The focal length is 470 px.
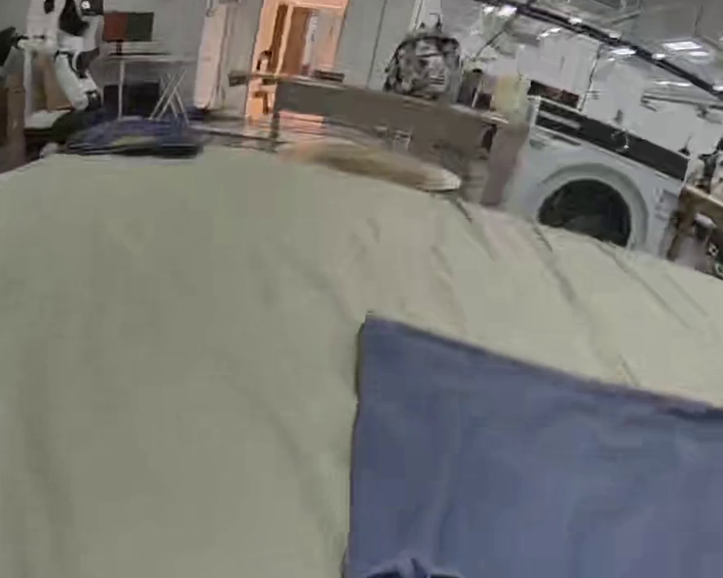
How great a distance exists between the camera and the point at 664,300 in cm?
68.5

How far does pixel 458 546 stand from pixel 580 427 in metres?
0.171

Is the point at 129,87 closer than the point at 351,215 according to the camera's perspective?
No

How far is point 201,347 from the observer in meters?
0.337

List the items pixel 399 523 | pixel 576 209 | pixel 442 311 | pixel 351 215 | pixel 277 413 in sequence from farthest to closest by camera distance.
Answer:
1. pixel 576 209
2. pixel 351 215
3. pixel 442 311
4. pixel 277 413
5. pixel 399 523

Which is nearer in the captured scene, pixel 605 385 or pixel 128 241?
pixel 605 385

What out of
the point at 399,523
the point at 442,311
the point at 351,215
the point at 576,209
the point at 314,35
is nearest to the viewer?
the point at 399,523

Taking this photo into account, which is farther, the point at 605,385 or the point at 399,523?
the point at 605,385

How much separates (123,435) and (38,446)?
0.181 feet

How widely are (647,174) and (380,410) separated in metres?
1.498

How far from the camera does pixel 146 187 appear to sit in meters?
0.652

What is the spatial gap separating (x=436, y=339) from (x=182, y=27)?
6.276 metres

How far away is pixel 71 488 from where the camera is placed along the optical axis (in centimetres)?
20.7

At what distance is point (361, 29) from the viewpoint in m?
5.641

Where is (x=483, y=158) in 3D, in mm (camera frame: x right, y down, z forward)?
(433, -490, 1646)

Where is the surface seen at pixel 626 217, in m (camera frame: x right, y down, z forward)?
(0.915, -0.285, 1.462)

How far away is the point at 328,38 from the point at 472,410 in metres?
6.737

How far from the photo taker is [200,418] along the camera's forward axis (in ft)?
0.897

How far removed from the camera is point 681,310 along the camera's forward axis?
657 millimetres

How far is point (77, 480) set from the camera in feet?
0.697

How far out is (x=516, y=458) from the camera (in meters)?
0.290

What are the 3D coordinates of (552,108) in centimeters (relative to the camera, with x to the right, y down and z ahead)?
(58.5, -59.8, 135.5)

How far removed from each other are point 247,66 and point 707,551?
6.909 metres
